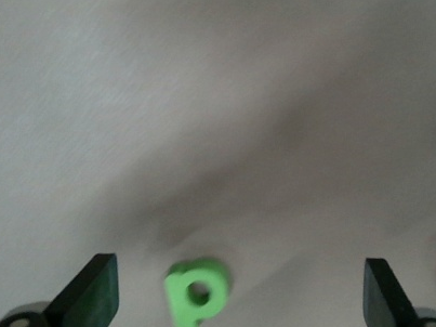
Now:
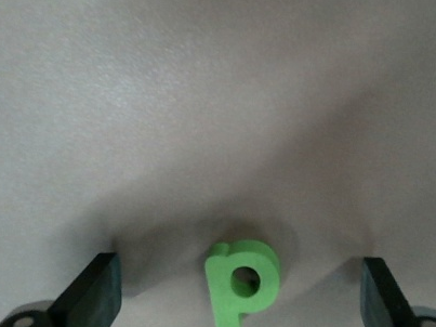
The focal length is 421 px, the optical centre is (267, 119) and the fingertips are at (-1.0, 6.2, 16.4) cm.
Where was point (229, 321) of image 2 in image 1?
out of view
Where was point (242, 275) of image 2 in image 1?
[196, 287]
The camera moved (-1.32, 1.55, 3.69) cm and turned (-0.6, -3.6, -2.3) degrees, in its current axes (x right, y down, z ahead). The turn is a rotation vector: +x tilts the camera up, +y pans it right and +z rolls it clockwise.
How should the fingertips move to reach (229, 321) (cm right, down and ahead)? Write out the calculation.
Match in image 1: out of view, so can't triangulate
Depth by eye: about 14.6 cm
Right of the camera = (x - centre x) * depth / focal length = (229 - 267) * 14.6 / 421 = -1.3 cm
Down from the camera = (y - centre y) * depth / focal length = (321 - 119) * 14.6 / 421 = 7.0 cm
Offset = (right, down, depth) - fingertips = (-1.3, 7.0, 14.6) - (-1.0, 6.2, 16.4) = (-0.3, 0.8, -1.8) cm
Would the fingertips close on that exact spot? yes
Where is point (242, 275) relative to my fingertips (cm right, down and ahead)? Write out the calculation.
Match in image 1: (196, 287)
Lens distortion: small
With the camera's turn undone = (196, 287) rotated by (0.6, 3.6, 2.3) degrees = (217, 278)
Disparity in x = 217 - 242 = -25 px
Pixels from centre = 217 - 267 = -50 px
Depth = (focal length * move right - pixels from centre * move ahead) / disparity = (421 * (-1.32) - (-50) * 3.69) / (-25) = (-555.72 - (-184.5)) / (-25) = -371.22 / (-25) = 14.8 cm
Right of the camera = (x - centre x) * depth / focal length = (242 - 267) * 14.8 / 421 = -0.9 cm
Down from the camera = (y - centre y) * depth / focal length = (275 - 119) * 14.8 / 421 = 5.5 cm
Offset = (right, down, depth) - fingertips = (-0.9, 5.5, 14.8) - (-1.0, 6.2, 16.4) = (0.1, -0.7, -1.6) cm
Would the fingertips close on that exact spot? yes
